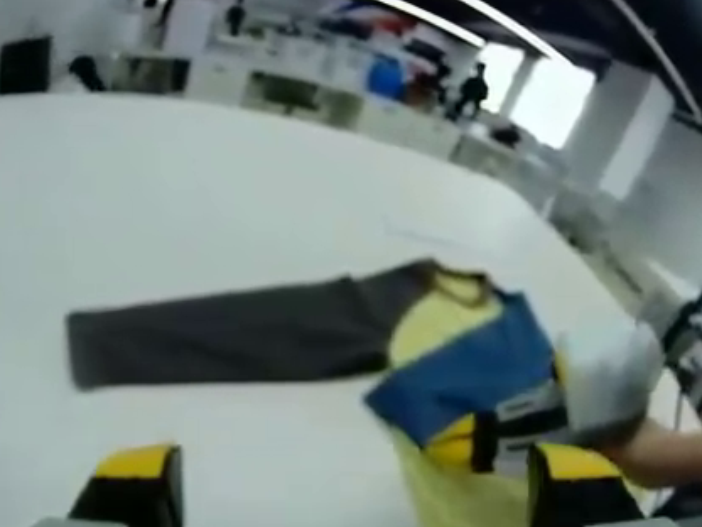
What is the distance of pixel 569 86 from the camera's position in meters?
4.52

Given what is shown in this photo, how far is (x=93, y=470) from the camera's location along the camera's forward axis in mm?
174

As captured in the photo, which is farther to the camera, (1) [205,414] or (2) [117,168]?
(2) [117,168]

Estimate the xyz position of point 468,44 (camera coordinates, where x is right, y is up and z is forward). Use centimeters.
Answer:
(234.4, 451.4, 606.6)

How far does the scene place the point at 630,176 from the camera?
3476mm

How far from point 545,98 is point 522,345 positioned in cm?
620.7

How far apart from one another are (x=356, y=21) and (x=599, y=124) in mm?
4551

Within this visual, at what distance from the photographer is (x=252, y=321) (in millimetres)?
345

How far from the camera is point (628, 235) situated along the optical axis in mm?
3946

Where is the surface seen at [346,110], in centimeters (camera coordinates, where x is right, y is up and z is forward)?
(-3.3, 118.9, 261.4)

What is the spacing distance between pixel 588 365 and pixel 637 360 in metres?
0.04

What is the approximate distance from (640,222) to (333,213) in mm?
5169

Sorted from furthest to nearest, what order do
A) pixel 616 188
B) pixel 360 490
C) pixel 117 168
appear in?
pixel 616 188 > pixel 117 168 > pixel 360 490

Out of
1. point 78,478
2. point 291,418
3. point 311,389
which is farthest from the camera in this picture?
point 311,389

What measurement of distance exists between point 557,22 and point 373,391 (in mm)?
5901

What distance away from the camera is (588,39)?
11.644ft

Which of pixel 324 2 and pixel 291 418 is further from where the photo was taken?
pixel 324 2

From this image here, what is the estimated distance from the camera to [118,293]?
311 millimetres

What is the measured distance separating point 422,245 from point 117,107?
0.86 m

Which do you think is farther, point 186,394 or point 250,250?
point 250,250

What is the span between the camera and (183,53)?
6.113 ft

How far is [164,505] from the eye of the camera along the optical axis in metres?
0.07

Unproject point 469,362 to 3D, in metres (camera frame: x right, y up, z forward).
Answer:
(0.141, -0.114, 0.396)
